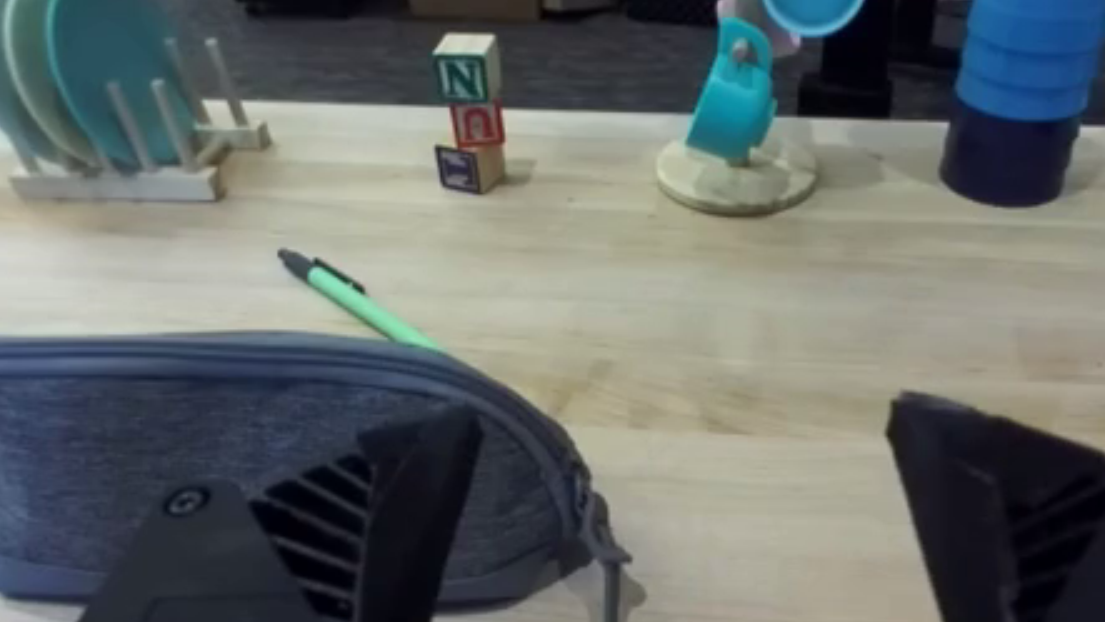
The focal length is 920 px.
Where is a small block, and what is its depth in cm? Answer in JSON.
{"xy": [471, 51], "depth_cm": 50.8}
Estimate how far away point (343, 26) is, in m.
3.174
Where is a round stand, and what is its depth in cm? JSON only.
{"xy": [748, 191], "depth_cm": 54.4}
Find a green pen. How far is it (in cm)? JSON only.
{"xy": [321, 276], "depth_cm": 48.1}
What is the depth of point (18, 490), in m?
0.307
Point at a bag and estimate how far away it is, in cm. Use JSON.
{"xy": [71, 425], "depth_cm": 29.8}
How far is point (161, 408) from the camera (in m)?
0.297
